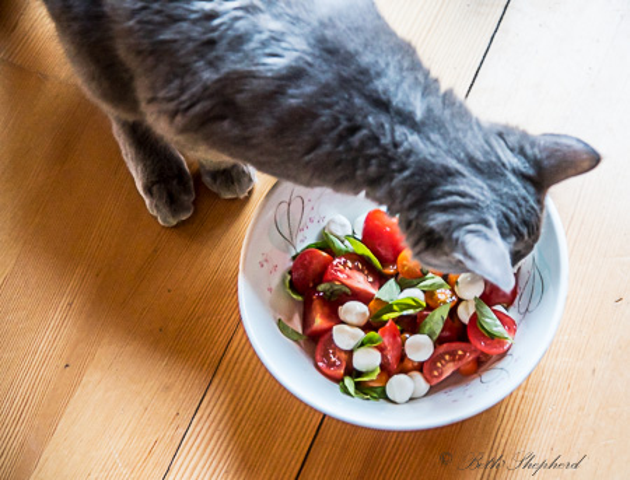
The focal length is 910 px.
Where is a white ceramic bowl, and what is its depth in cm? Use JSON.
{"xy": [297, 360], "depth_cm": 68.7}
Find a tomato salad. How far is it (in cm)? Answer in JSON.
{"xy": [391, 312], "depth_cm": 69.0}
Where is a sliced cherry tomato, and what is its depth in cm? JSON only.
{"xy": [448, 360], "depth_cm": 68.1}
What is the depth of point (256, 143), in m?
0.608
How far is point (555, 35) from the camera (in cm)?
81.0
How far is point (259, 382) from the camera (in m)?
0.754
